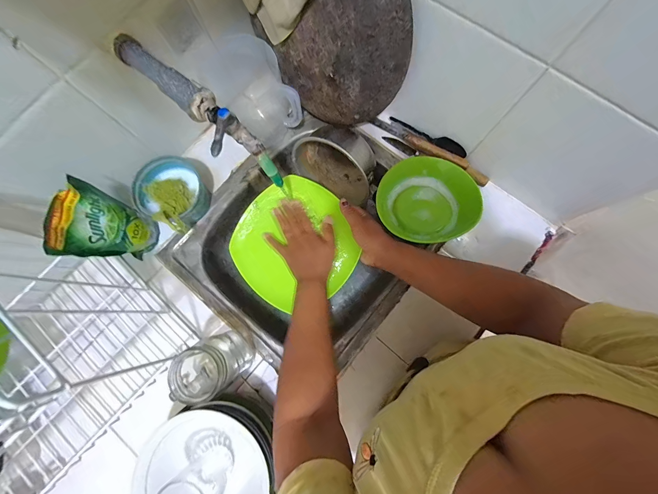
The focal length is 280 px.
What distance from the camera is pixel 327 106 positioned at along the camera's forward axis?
473mm

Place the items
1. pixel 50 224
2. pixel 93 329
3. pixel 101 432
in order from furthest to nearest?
1. pixel 93 329
2. pixel 101 432
3. pixel 50 224

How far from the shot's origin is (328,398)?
32.7cm

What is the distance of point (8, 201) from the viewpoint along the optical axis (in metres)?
0.360

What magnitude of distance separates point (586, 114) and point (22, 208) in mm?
734

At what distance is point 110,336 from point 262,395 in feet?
0.898

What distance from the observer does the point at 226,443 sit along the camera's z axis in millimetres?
402

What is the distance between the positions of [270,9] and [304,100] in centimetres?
13.7

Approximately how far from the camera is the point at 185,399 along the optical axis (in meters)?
0.345

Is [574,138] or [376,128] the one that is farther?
[376,128]

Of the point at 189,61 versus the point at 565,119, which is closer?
the point at 565,119

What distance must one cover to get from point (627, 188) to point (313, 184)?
451 millimetres

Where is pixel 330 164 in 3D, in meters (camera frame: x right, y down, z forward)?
(0.004, -0.187, 0.628)

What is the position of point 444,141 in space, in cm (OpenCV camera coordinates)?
(20.6, -18.8, 49.5)

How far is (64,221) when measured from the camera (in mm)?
356

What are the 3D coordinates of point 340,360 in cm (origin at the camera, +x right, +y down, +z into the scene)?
(1.9, 19.1, 46.5)

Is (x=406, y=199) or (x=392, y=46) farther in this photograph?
(x=406, y=199)

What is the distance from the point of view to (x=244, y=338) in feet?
1.566

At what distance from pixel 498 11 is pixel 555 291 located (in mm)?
331

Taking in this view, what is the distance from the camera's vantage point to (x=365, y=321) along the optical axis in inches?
19.02

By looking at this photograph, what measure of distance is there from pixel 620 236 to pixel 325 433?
540mm

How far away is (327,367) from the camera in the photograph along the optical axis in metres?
0.352

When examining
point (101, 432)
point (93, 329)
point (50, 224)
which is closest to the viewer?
point (50, 224)
